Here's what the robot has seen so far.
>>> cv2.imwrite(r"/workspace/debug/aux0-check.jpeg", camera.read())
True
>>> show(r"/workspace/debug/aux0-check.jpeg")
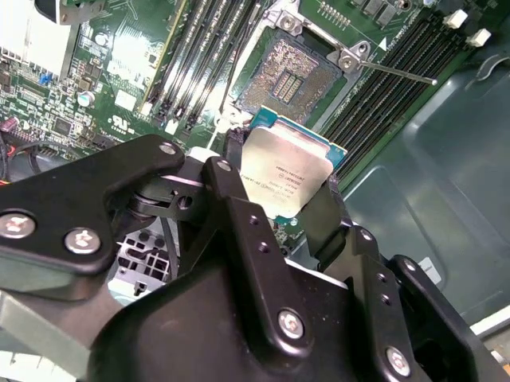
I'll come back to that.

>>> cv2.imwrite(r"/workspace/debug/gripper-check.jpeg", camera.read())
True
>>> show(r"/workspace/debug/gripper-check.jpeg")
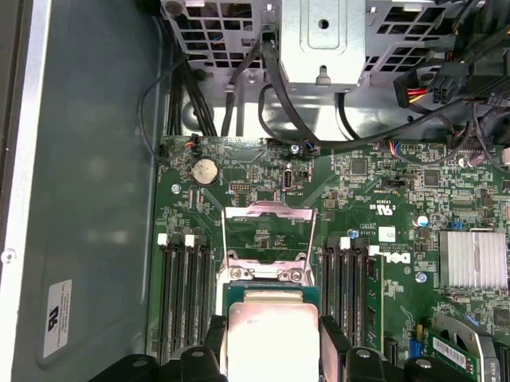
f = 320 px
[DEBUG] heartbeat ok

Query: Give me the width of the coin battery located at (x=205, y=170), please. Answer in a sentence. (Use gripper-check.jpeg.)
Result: My estimate is 2.2 cm.
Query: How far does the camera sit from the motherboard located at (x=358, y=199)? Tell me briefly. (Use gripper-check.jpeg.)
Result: 25.1 cm.
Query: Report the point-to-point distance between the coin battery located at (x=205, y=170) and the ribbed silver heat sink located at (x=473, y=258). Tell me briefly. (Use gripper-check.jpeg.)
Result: Just about 21.4 cm.
